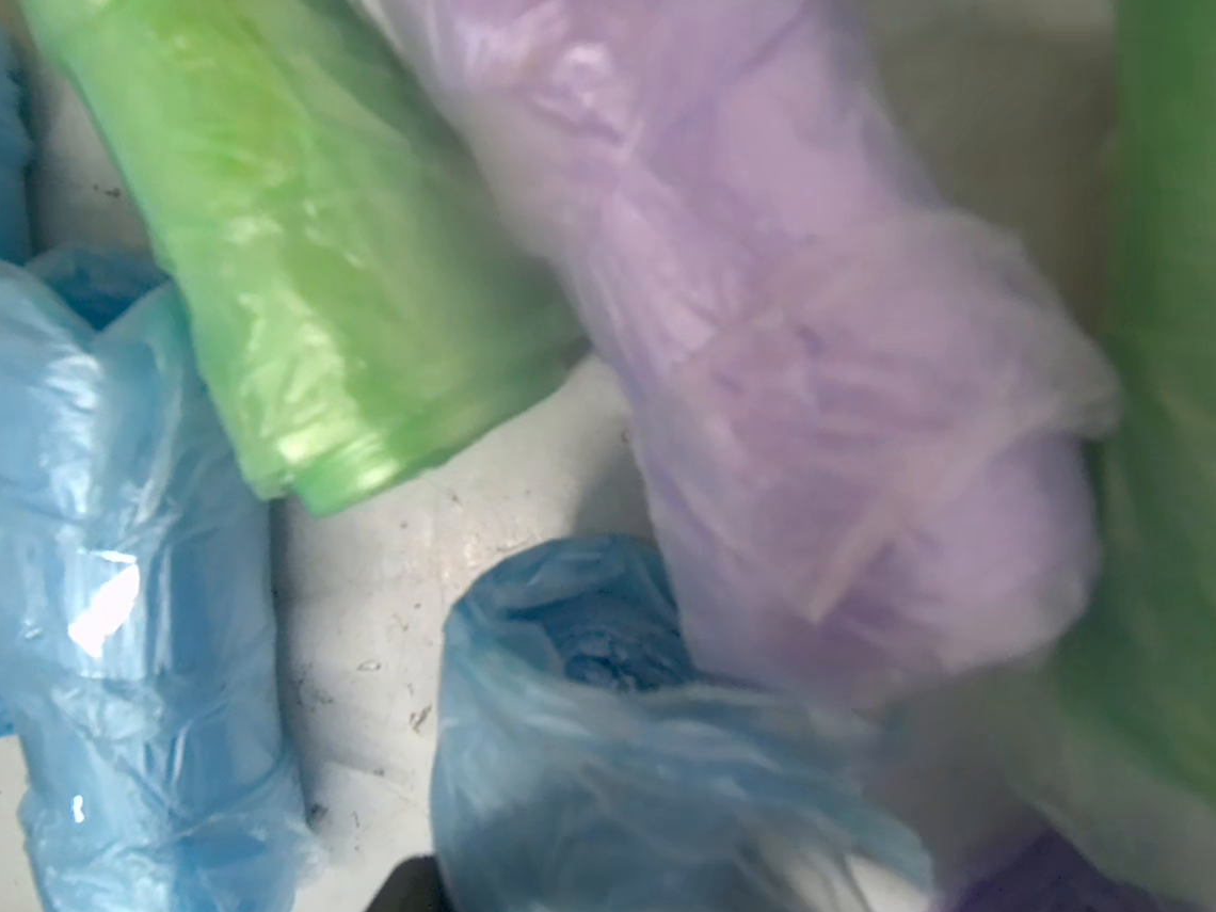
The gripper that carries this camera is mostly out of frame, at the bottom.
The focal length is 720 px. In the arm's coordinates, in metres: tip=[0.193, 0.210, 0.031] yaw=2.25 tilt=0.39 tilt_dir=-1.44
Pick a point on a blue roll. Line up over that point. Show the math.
Blue roll: at (110, 515)
Going straight down, the gripper lands at: (592, 895)
Offset right in the image ≈ -0.061 m
Offset up in the image ≈ 0.045 m
Image right, in the arm's axes = (cos(yaw), sin(yaw)) = (cos(2.25), sin(2.25)) = (-0.628, 0.778)
Image up, in the arm's axes = (-sin(yaw), cos(yaw)) = (-0.778, -0.628)
Move = offset right * image right + offset up * image up = -0.061 * (-0.628, 0.778) + 0.045 * (-0.778, -0.628) = (0.003, -0.076) m
Goal = tip + move = (0.193, 0.210) + (0.003, -0.076) = (0.196, 0.134) m
Length of the move = sqrt(0.003^2 + (-0.076)^2) = 0.076 m
Already lined up (within 0.02 m)? 0.076 >= 0.02, so no
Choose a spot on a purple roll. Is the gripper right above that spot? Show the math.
Purple roll: at (864, 382)
Going straight down, the gripper lands at: (592, 895)
Offset right in the image ≈ 0.027 m
Offset up in the image ≈ 0.067 m
Image right, in the arm's axes = (cos(yaw), sin(yaw)) = (cos(2.25), sin(2.25)) = (-0.628, 0.778)
Image up, in the arm's axes = (-sin(yaw), cos(yaw)) = (-0.778, -0.628)
Move = offset right * image right + offset up * image up = 0.027 * (-0.628, 0.778) + 0.067 * (-0.778, -0.628) = (-0.069, -0.021) m
Goal = tip + move = (0.193, 0.210) + (-0.069, -0.021) = (0.124, 0.189) m
Length of the move = sqrt((-0.069)^2 + (-0.021)^2) = 0.072 m
Lined up (within 0.02 m)? 0.072 >= 0.02, so no
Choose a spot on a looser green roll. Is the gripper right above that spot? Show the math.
Looser green roll: at (381, 333)
Going straight down, the gripper lands at: (592, 895)
Offset right in the image ≈ -0.017 m
Offset up in the image ≈ 0.069 m
Image right, in the arm's axes = (cos(yaw), sin(yaw)) = (cos(2.25), sin(2.25)) = (-0.628, 0.778)
Image up, in the arm's axes = (-sin(yaw), cos(yaw)) = (-0.778, -0.628)
Move = offset right * image right + offset up * image up = -0.017 * (-0.628, 0.778) + 0.069 * (-0.778, -0.628) = (-0.043, -0.057) m
Goal = tip + move = (0.193, 0.210) + (-0.043, -0.057) = (0.150, 0.153) m
Length of the move = sqrt((-0.043)^2 + (-0.057)^2) = 0.071 m
Lined up (within 0.02 m)? 0.071 >= 0.02, so no
